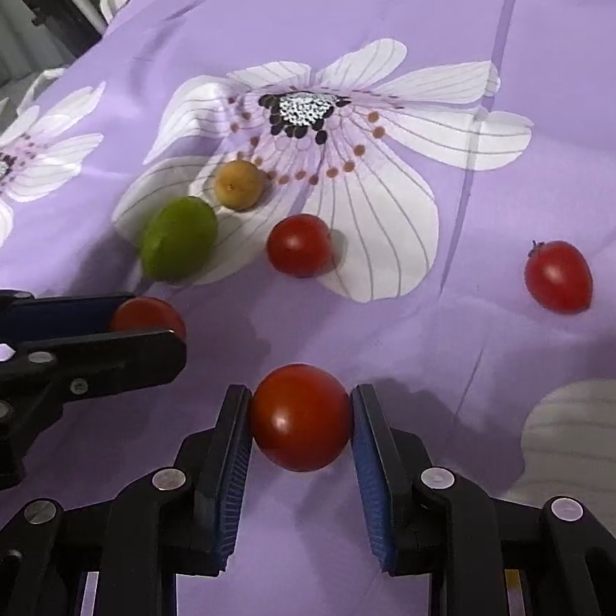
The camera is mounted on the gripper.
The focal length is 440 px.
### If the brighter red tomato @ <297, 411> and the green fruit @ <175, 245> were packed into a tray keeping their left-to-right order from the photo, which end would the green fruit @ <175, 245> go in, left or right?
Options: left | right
left

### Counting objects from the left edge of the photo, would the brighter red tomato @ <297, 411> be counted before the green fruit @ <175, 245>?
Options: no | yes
no

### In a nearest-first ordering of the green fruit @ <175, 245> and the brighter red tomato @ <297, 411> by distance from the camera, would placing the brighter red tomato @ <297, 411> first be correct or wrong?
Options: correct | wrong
correct

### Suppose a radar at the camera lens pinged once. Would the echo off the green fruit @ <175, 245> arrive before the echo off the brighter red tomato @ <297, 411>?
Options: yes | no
no

